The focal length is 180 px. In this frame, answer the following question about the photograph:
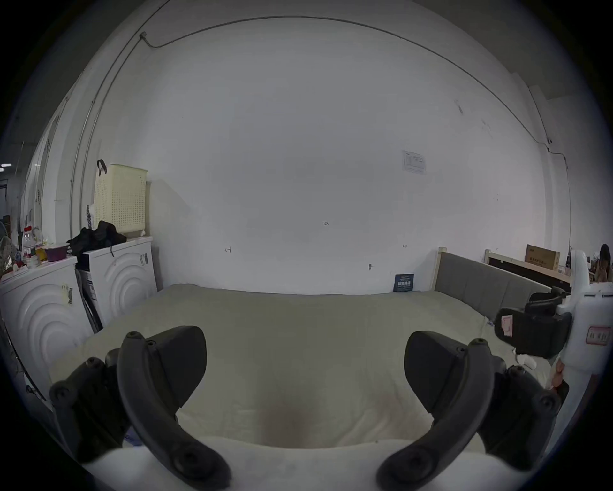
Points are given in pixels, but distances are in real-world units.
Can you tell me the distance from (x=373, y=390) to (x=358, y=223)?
3.181 ft

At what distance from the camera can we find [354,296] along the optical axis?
115.6 centimetres

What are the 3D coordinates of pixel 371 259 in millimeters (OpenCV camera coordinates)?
(449, 92, 1211)

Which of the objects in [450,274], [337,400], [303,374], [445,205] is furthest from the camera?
[445,205]

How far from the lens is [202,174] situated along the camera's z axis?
41.25 inches

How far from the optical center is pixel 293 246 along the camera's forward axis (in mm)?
1163

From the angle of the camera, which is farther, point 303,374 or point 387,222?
point 387,222

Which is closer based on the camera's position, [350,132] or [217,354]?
[217,354]

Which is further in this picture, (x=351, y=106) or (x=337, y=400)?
(x=351, y=106)

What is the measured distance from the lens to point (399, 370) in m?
0.478

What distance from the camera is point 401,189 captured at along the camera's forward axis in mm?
1150

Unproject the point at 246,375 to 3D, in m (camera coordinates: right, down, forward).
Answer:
(-0.190, 0.409, 0.459)

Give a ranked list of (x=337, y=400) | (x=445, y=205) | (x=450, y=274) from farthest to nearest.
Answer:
(x=445, y=205), (x=450, y=274), (x=337, y=400)

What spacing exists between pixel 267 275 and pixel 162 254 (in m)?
0.872

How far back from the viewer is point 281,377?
0.473 meters

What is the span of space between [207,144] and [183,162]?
22.0 centimetres

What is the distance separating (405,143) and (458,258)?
3.033 feet

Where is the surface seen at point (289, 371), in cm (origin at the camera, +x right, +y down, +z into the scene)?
(-5.9, 41.0, 49.8)

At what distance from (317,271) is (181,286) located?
970mm

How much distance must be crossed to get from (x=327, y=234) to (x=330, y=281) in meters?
0.323

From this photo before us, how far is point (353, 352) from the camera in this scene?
603 mm

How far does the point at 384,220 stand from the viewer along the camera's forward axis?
1.176 meters

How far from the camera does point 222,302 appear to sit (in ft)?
3.073
